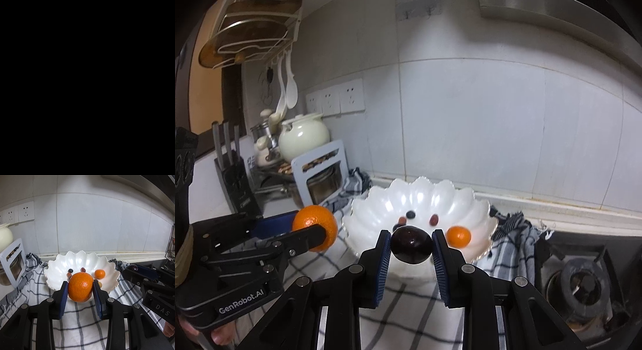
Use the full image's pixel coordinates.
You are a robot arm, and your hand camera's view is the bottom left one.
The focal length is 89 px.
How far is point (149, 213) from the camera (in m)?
0.38
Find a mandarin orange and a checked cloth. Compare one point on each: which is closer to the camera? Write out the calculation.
Mandarin orange: pixel (80, 286), depth: about 10.8 cm
Checked cloth: pixel (81, 318), depth: about 22.2 cm
Compare the depths: 10.8 < 22.2
Answer: mandarin orange
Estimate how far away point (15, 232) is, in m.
0.35
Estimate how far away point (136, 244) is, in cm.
49.9
